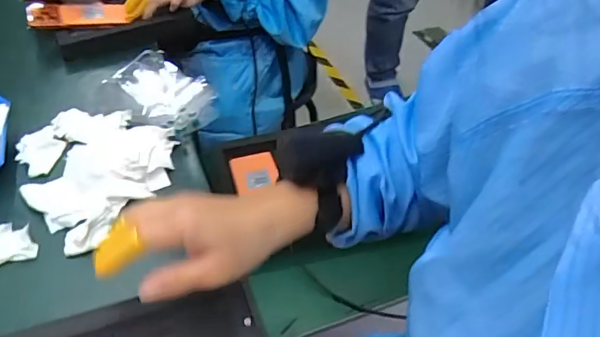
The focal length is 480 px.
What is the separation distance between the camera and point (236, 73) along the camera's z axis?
0.96 m

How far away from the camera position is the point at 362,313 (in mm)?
713

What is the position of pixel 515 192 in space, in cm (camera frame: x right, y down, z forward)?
(11.4, 1.2, 27.8)

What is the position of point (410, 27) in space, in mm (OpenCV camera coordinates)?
(470, -615, 2134)

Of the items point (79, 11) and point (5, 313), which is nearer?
point (5, 313)

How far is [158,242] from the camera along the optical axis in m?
0.36

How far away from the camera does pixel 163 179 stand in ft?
1.80

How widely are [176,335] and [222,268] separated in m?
0.09

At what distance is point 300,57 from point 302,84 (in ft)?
0.23

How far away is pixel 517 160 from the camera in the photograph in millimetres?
277

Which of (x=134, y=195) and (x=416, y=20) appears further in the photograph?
(x=416, y=20)

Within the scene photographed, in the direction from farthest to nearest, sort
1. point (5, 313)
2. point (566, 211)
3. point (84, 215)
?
point (84, 215)
point (5, 313)
point (566, 211)

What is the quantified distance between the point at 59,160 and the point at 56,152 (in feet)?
0.06

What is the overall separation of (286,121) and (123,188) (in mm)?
676

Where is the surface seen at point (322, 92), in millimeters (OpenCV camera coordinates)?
(85, -316, 1990)

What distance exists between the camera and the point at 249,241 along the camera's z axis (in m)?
0.38

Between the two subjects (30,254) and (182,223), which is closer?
(182,223)

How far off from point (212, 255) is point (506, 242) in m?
0.20

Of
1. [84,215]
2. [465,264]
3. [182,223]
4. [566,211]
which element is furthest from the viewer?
[84,215]

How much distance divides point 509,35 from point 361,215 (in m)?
0.19

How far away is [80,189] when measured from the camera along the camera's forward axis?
0.51m

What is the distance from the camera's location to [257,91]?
1.02m

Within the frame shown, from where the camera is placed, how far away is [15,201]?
20.01 inches
